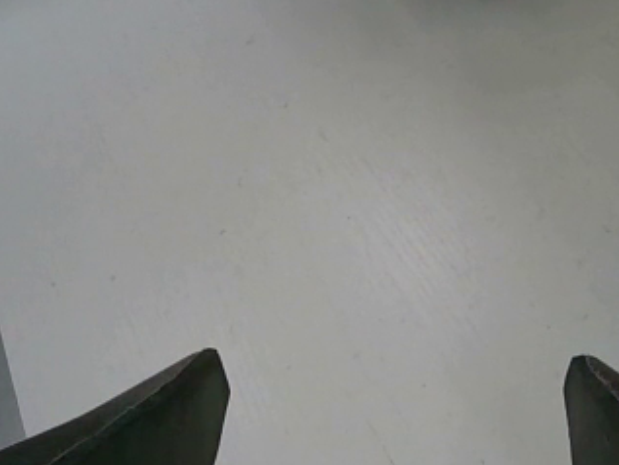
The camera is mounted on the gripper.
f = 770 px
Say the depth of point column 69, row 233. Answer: 18.5in.
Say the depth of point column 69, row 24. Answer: 23.1in.
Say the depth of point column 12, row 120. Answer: 21.6in.
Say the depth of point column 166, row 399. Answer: 4.8in.
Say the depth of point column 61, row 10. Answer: 23.6in.
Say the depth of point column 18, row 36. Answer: 23.6in.
